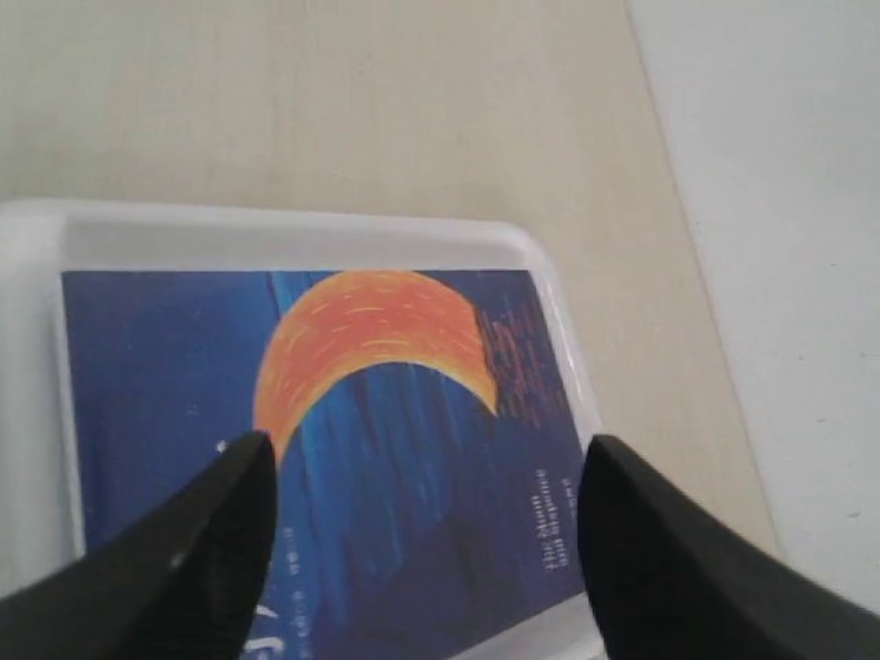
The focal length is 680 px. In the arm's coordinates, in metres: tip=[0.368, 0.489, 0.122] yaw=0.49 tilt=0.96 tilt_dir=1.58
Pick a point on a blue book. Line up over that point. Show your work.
Blue book: pixel (404, 391)
Going straight down, the gripper lands at: (216, 544)
Offset right in the picture ≈ 0.064 m
Offset up in the picture ≈ 0.060 m
Picture right, in the arm's axes = (cos(yaw), sin(yaw)) = (cos(0.49), sin(0.49)) = (0.882, 0.471)
Picture up, in the arm's axes = (-sin(yaw), cos(yaw)) = (-0.471, 0.882)
Move = offset right × picture right + offset up × picture up = 0.064 × (0.882, 0.471) + 0.060 × (-0.471, 0.882) = (0.028, 0.083) m
New position = tip + move = (0.368, 0.489) + (0.028, 0.083) = (0.396, 0.572) m
Length of the move = √(0.028² + 0.083²) = 0.088 m
Lined up to begin with (within 0.02 m)? 0.088 ≥ 0.02, so no
